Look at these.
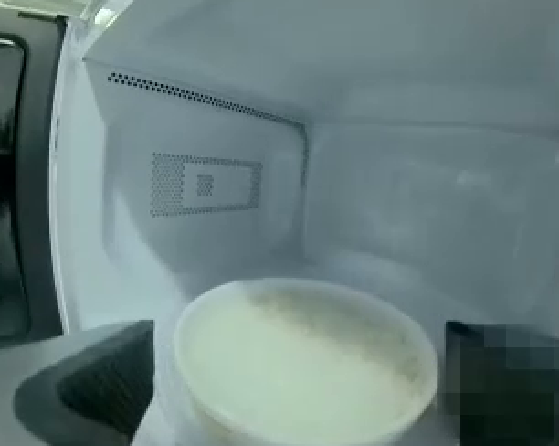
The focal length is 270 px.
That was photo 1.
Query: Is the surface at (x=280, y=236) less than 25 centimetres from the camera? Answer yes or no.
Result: No.
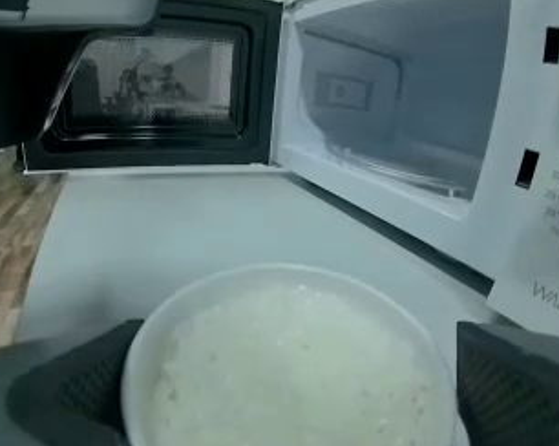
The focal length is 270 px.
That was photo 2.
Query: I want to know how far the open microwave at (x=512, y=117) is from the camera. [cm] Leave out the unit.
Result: 13.2
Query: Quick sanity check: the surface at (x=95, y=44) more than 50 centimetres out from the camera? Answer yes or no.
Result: No.
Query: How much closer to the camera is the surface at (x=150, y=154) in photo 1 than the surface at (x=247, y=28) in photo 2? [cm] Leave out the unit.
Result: 10.5
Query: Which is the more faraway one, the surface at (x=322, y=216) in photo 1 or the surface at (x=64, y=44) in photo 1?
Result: surface at (x=322, y=216) in photo 1
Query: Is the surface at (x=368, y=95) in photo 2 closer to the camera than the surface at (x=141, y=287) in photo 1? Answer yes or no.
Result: No.
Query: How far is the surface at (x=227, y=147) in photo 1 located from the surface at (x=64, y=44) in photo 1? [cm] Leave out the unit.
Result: 16.2
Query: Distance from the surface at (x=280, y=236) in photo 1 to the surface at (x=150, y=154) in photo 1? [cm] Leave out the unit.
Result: 18.0
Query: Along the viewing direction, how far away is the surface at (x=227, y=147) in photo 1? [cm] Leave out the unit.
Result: 26.2
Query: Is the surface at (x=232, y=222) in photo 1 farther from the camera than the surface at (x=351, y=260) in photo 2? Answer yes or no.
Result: Yes.
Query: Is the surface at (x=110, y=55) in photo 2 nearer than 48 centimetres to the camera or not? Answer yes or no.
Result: Yes.
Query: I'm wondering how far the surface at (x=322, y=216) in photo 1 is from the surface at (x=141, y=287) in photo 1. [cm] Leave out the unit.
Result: 21.4
